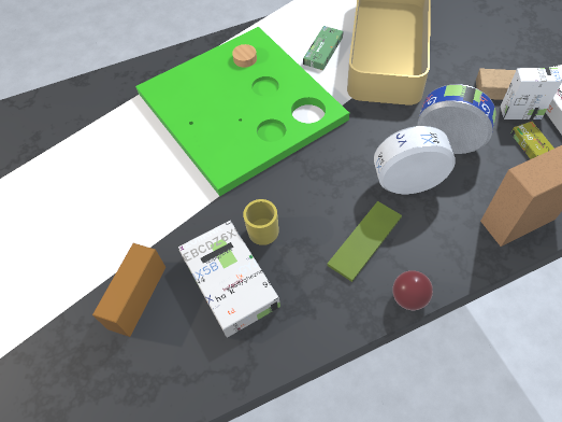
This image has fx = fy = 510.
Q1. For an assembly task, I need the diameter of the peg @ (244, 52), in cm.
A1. 3.2

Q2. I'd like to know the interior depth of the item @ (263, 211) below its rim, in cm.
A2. 3.4

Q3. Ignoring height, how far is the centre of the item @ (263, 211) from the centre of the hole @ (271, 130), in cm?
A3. 13.6

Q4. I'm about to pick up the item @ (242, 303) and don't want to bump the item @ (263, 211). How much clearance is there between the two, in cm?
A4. 1.1

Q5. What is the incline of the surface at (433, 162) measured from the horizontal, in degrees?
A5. 90

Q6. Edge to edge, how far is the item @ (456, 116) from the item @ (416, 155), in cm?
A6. 2.4

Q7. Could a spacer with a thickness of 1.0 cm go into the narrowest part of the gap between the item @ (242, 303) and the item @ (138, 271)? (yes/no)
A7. Yes

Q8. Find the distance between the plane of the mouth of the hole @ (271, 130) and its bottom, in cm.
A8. 0.7

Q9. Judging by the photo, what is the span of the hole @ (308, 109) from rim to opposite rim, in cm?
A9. 4.4

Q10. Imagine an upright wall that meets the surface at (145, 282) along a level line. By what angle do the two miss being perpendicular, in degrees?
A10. 90

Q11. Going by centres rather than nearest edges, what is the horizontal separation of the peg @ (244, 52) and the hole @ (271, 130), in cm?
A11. 13.3

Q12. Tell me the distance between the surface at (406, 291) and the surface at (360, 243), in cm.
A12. 8.5

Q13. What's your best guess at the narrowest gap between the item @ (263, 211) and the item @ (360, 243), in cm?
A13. 6.5

